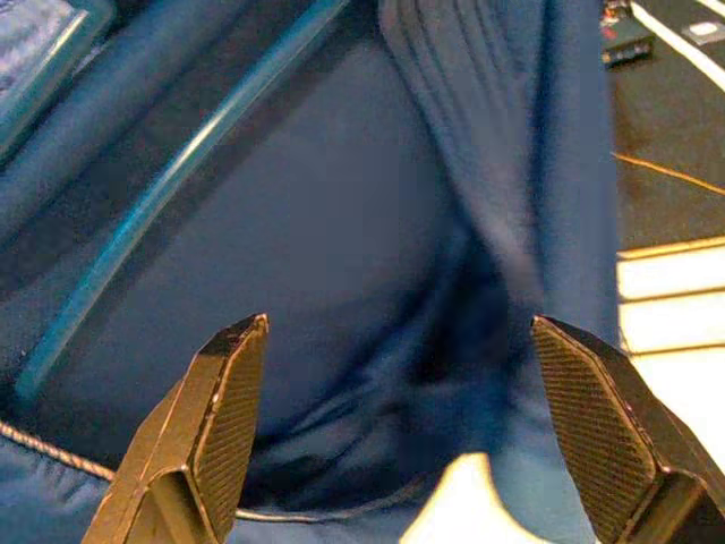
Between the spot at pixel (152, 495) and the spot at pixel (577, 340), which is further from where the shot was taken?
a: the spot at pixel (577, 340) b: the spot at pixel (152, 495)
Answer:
a
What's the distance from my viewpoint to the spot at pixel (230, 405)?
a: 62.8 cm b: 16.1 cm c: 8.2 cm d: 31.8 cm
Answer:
c
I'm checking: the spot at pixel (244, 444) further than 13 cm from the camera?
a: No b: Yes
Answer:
a
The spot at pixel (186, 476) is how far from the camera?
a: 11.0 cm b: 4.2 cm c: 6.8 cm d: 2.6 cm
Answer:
c
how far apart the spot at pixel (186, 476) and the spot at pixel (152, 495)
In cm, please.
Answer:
0.6 cm
